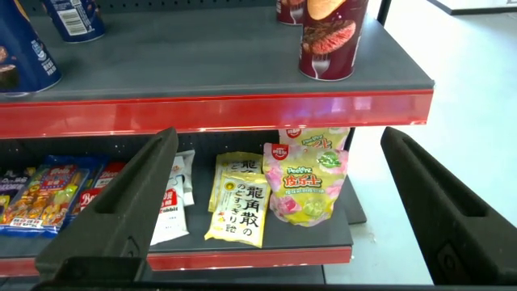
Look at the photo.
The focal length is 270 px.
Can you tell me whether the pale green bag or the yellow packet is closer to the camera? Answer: The pale green bag.
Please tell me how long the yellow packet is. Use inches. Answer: 6.8 inches.
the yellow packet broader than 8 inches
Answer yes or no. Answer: No.
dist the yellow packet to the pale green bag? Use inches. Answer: 7.1 inches.
